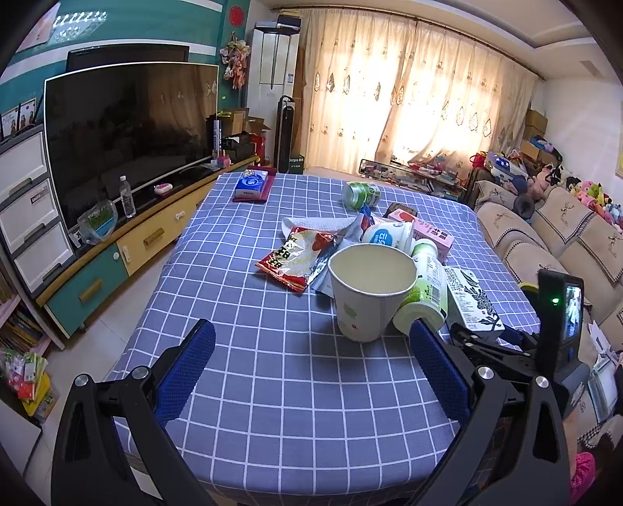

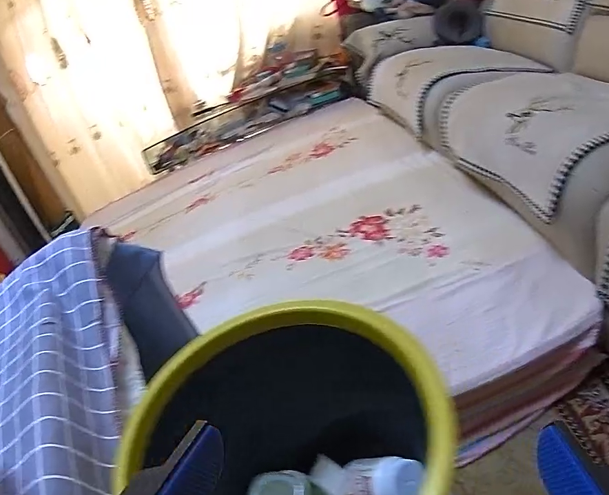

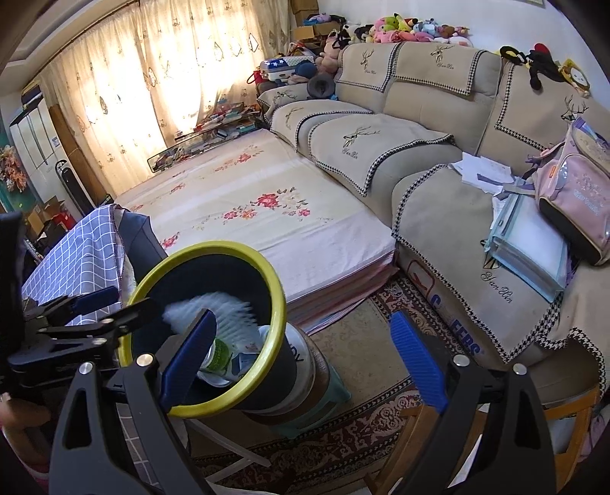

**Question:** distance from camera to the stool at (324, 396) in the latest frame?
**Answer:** roughly 1.5 ft

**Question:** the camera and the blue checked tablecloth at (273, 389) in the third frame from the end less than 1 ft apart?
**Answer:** yes

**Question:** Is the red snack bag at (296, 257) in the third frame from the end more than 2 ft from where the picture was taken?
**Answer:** no

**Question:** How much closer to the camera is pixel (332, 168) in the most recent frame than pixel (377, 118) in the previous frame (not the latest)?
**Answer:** 2.8 ft

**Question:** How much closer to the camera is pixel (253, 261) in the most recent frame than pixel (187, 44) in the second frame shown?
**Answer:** 7.0 ft

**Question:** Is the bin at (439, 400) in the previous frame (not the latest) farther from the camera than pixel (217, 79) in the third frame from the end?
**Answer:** no

